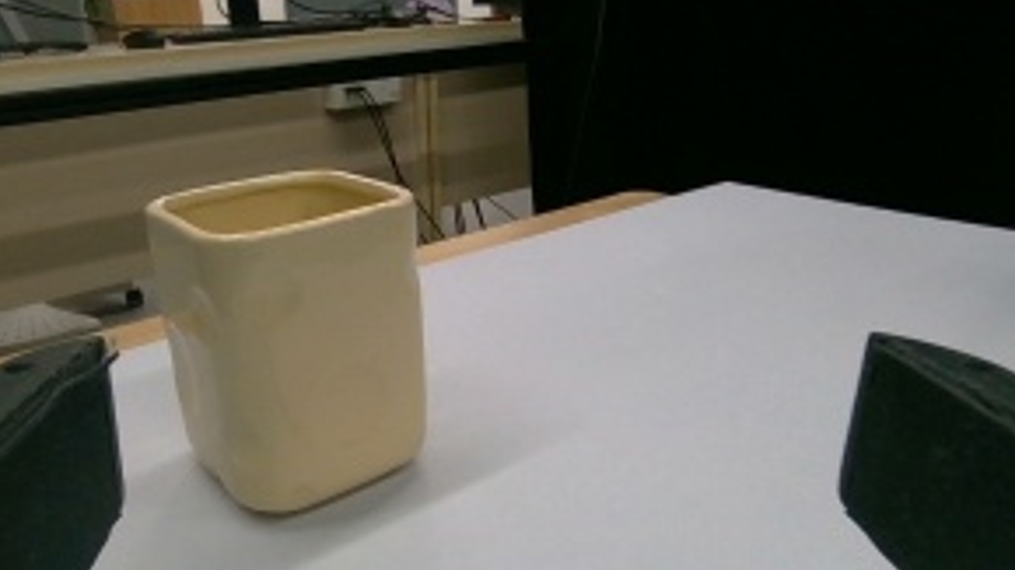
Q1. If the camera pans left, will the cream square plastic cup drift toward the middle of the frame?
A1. yes

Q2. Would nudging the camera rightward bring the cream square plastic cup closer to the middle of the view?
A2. no

